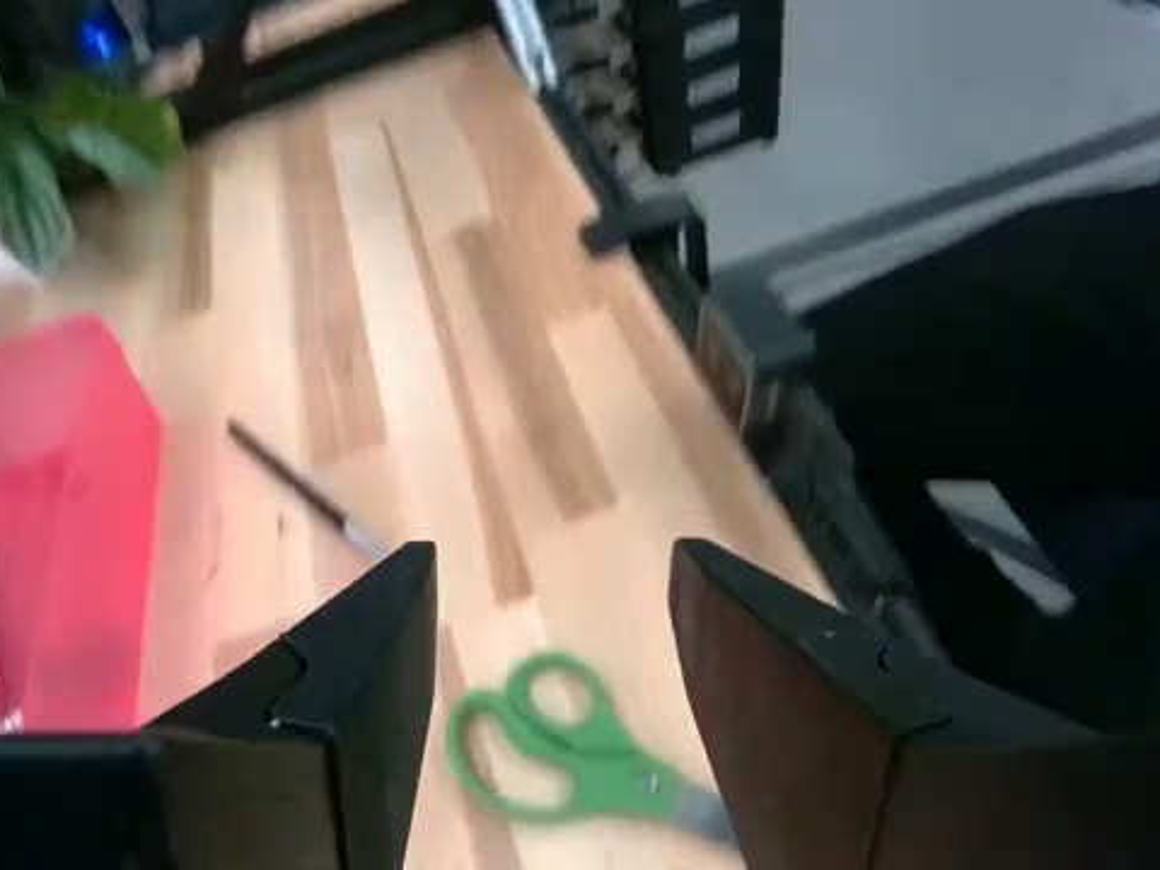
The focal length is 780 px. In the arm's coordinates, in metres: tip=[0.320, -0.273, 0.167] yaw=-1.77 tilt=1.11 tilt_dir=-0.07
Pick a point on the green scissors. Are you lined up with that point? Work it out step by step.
Green scissors: pixel (629, 786)
Going straight down, the gripper lands: below the picture
Error right in the picture ≈ -0.010 m
Error up in the picture ≈ 0.029 m
Picture right, in the arm's axes = (cos(yaw), sin(yaw)) = (cos(-1.77), sin(-1.77)) = (-0.198, -0.980)
Picture up, in the arm's axes = (-sin(yaw), cos(yaw)) = (0.980, -0.198)
Move = error right × picture right + error up × picture up = -0.010 × (-0.198, -0.980) + 0.029 × (0.980, -0.198) = (0.030, 0.004) m
New position = tip + move = (0.320, -0.273) + (0.030, 0.004) = (0.350, -0.269) m
Distance to move = √(0.030² + 0.004²) = 0.030 m
Lined up (within 0.02 m)? 0.030 ≥ 0.02, so no
